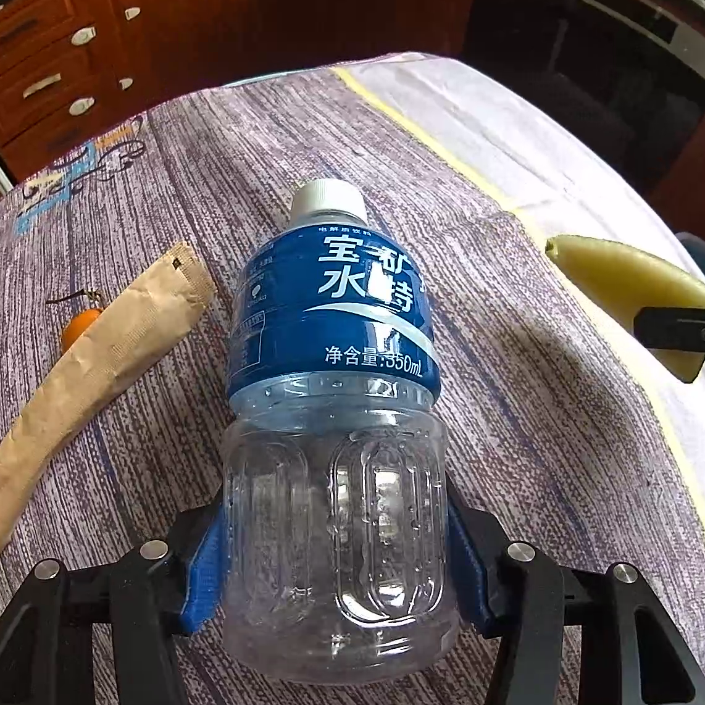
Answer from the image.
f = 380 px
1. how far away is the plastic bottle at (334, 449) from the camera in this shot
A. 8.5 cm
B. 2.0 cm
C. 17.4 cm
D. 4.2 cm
A. 8.5 cm
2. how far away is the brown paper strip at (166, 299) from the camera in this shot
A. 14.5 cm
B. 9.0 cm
A. 14.5 cm
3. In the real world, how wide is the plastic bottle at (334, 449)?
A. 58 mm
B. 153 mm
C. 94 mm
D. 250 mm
A. 58 mm
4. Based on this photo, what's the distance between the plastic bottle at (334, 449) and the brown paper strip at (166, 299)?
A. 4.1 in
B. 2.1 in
A. 4.1 in
